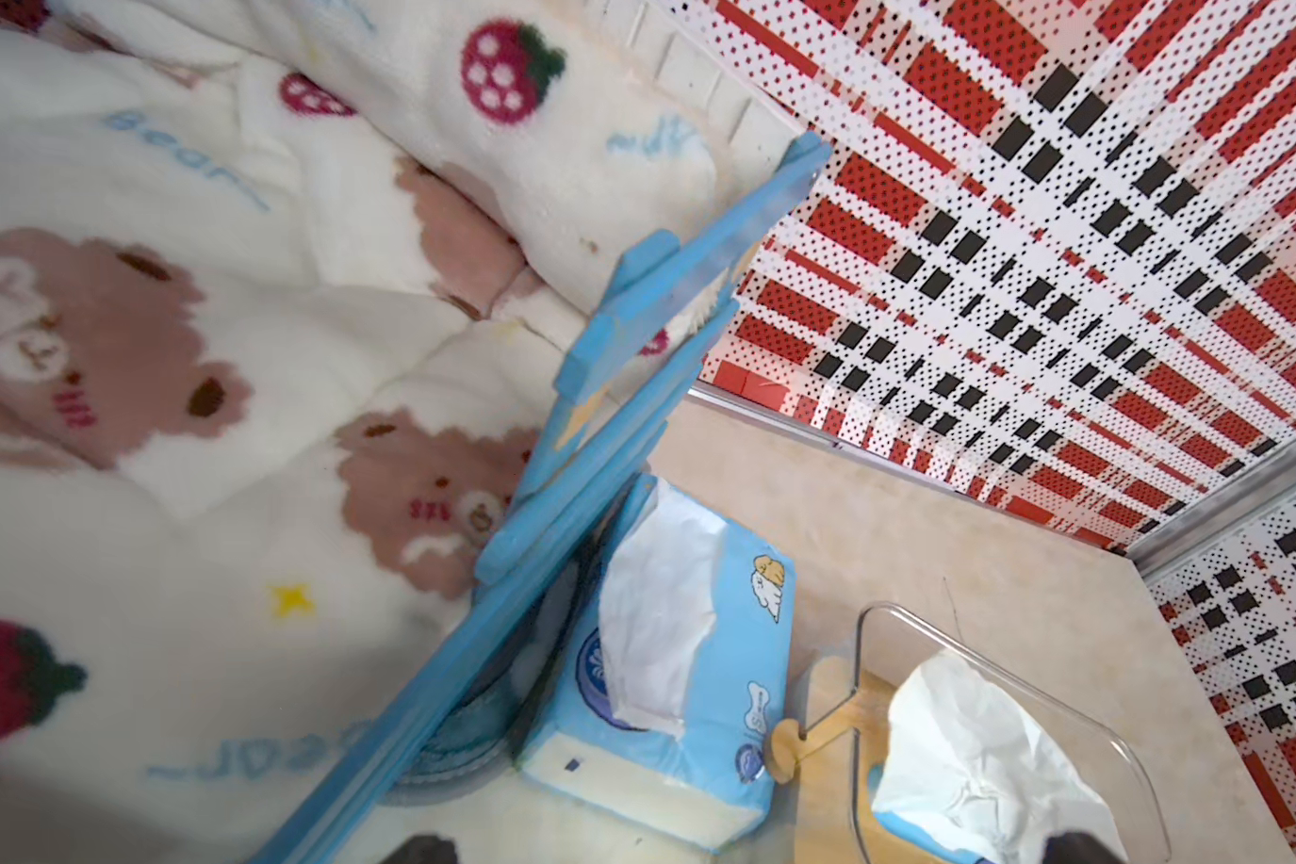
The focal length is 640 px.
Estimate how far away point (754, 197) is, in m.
0.175
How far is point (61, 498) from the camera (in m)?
0.165
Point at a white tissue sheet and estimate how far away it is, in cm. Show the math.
Position in the image: (981, 776)
Opposite edges: (950, 850), (1043, 731)
Span in pixels = √((1043 - 950)² + (850 - 731)²) = 151 px
Real span ≈ 6.6 cm
Distance = focal length × real span / span in pixels = 640 × 6.6 / 151 = 28.0 cm
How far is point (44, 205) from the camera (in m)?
0.191
